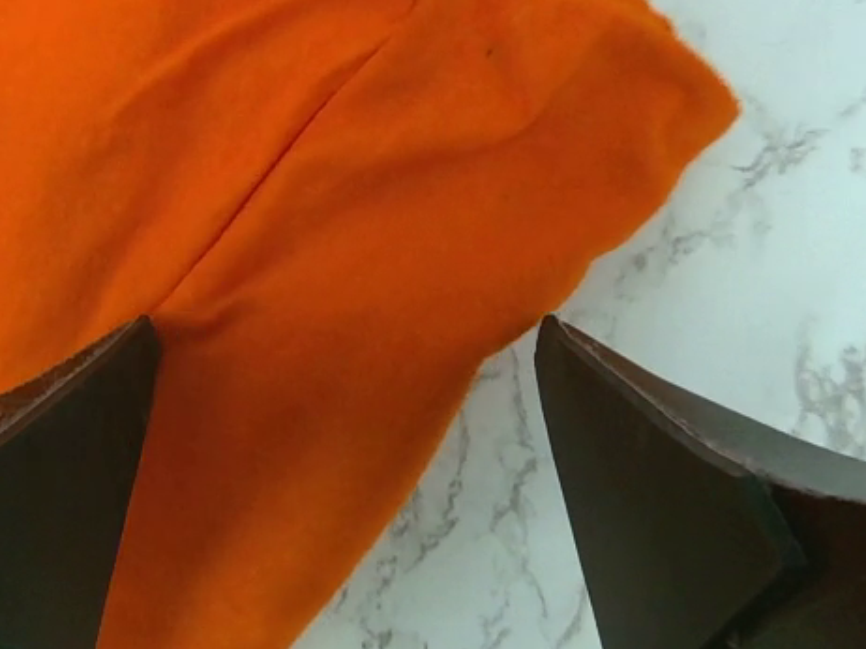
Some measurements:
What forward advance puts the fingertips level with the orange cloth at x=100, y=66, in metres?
0.042
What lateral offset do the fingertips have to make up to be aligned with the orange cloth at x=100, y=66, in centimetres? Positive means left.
4.9
